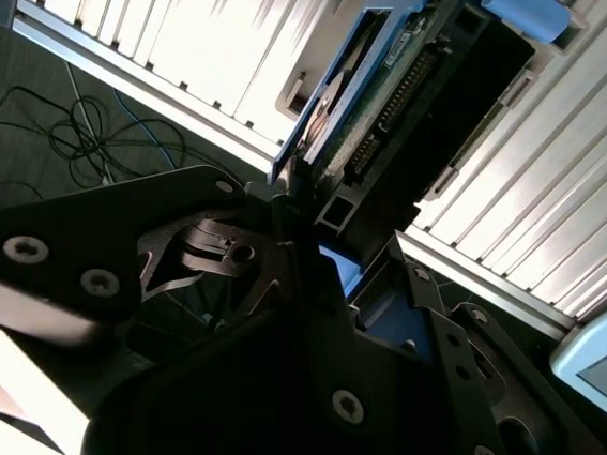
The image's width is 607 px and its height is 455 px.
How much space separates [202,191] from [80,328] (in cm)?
4.8

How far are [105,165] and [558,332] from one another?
51.81 inches

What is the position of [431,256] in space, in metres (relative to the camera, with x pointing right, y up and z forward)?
(0.156, -0.035, 0.520)

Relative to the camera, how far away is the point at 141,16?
1.350 feet

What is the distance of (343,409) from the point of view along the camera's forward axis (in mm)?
67

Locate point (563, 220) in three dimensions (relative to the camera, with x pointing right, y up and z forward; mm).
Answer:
(296, 9, 486)

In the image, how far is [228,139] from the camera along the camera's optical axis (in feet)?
1.529

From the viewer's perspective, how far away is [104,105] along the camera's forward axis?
1274 millimetres

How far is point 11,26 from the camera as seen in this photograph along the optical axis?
0.417 m

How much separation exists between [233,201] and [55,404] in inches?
2.40

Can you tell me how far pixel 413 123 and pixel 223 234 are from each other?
0.059 metres

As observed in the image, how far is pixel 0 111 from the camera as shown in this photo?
1.294m

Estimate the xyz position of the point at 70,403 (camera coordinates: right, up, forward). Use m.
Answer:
(-0.035, -0.026, 0.061)

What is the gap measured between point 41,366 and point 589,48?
0.498 meters

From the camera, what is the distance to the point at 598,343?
0.523 m

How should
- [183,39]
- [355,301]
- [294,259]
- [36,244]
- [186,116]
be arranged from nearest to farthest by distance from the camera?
[36,244] < [294,259] < [355,301] < [183,39] < [186,116]

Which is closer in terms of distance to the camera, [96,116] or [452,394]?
[452,394]

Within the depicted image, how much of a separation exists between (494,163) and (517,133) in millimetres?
37

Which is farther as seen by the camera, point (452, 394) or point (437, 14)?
point (437, 14)

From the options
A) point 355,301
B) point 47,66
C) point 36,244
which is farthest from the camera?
point 47,66

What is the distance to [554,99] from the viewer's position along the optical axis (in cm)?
42.7

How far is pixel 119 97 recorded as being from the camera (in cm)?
126.2

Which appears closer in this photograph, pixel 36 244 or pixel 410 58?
pixel 36 244
